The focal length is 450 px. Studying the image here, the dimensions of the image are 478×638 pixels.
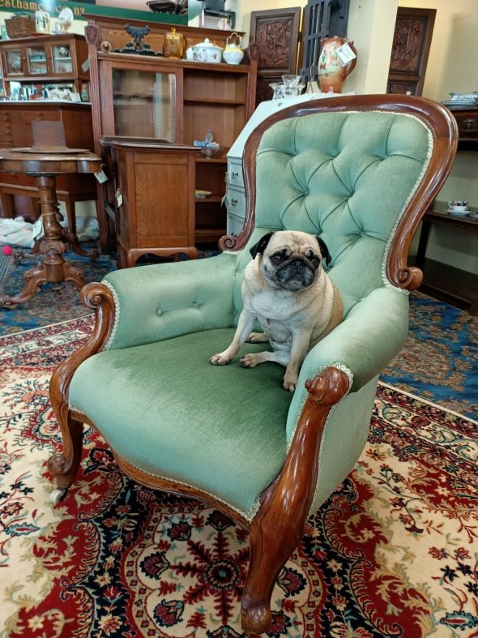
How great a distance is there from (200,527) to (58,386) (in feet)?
1.98

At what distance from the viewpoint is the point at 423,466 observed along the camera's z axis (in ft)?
5.44

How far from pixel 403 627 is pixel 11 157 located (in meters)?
2.91

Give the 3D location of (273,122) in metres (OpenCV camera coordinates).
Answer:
(0.13, -0.73, 1.65)

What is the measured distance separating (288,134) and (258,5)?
12.4 ft

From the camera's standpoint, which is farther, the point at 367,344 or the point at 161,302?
the point at 161,302

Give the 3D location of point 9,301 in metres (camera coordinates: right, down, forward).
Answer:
(-1.50, -0.11, 2.93)

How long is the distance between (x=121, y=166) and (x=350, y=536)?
2.82 meters

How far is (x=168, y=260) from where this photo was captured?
4.16 meters

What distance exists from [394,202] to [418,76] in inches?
158

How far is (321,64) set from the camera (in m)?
3.09

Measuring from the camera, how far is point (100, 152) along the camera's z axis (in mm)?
4077

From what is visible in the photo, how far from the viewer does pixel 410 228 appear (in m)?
1.30

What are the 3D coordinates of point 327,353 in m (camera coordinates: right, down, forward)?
(0.18, 0.07, 0.90)

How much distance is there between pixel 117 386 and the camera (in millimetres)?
1162

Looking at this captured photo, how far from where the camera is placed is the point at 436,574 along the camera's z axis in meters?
1.24

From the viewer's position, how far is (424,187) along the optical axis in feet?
4.16

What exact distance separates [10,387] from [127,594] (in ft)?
4.04

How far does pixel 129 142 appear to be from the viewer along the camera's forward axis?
3614 mm

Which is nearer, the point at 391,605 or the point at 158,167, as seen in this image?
the point at 391,605

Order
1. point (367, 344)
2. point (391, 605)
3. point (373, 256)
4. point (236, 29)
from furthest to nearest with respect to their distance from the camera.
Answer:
point (236, 29) → point (373, 256) → point (391, 605) → point (367, 344)

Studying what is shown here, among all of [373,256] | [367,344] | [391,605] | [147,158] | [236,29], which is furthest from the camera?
[236,29]

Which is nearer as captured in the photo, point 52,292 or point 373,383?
point 373,383
